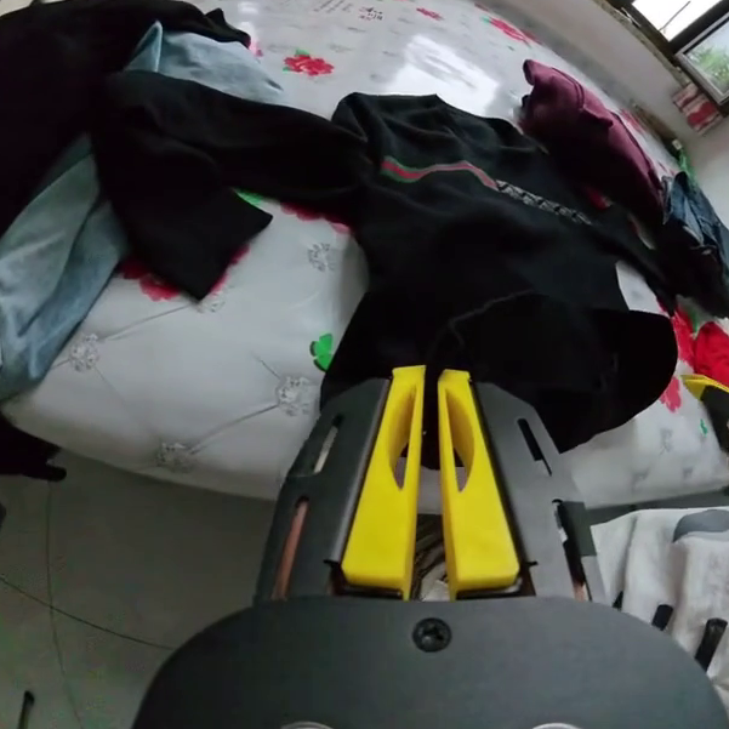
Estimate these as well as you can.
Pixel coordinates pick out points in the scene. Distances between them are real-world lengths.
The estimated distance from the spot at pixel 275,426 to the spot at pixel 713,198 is 87.9 inches.
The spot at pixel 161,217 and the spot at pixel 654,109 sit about 91.1 inches from each other.
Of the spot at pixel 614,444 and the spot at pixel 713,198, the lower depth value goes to the spot at pixel 614,444.
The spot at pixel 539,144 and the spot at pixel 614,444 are 24.0 inches apart.
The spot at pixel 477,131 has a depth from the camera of 18.0 inches.
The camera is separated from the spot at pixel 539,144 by 22.2 inches.
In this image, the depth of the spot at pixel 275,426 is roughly 10.7 inches.
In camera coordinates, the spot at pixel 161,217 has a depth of 11.0 inches.
